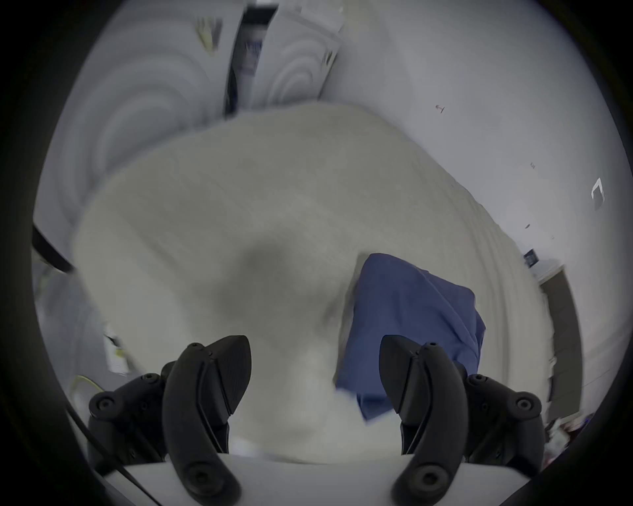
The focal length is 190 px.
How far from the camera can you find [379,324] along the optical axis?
0.181 meters

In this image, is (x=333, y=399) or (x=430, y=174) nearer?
(x=333, y=399)

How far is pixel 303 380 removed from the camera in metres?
0.156

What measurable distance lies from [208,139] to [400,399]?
0.422 m

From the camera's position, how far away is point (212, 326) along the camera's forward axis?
153 mm

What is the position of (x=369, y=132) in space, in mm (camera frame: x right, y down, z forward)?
(179, -410, 533)

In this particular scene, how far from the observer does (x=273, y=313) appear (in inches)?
7.04

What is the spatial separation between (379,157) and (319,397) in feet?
1.683

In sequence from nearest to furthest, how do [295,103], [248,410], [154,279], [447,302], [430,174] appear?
[248,410]
[154,279]
[447,302]
[430,174]
[295,103]

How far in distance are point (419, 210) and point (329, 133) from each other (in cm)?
28.9

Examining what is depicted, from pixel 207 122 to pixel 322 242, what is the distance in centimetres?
50.7

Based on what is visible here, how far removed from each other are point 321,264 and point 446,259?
10.74 inches

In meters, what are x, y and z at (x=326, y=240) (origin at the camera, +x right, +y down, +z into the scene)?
(0.012, -0.017, 0.242)

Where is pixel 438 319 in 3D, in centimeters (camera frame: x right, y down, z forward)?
(15.1, 8.2, 19.3)

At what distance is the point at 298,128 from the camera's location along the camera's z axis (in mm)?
379

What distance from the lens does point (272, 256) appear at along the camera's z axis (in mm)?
207

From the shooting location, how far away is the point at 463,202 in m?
0.557

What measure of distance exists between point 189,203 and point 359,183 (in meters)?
0.289

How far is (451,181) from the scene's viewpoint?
0.660 m

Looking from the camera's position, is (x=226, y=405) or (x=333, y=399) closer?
(x=226, y=405)

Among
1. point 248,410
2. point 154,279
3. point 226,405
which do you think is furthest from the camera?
point 154,279

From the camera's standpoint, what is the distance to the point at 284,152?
1.011 ft
